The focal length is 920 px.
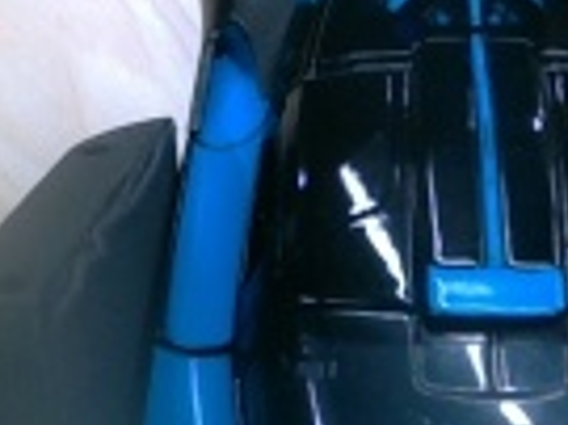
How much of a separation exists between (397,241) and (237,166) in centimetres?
1.7

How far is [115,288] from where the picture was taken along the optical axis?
0.251 ft

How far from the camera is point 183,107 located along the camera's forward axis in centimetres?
17.6

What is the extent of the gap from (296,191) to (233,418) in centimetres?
2.0

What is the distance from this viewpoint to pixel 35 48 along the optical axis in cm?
18.4

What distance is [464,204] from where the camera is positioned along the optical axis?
79mm

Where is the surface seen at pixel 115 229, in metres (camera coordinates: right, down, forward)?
(-0.013, 0.001, 0.077)

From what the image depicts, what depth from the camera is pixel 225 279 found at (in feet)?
0.271

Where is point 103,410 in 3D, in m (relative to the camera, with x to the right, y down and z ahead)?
(-0.014, 0.015, 0.075)

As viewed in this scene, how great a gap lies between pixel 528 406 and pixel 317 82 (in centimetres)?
3.5

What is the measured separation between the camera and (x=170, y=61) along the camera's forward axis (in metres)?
0.179

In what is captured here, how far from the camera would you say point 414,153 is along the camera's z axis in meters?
0.082

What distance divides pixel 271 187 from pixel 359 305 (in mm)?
14

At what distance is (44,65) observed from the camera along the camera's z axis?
183 millimetres

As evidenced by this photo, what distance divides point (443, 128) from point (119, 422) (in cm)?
3.7

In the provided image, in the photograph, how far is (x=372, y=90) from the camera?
0.276 ft

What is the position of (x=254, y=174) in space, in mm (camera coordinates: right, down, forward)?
(-3, -4, 86)

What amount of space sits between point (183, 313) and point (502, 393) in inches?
1.11
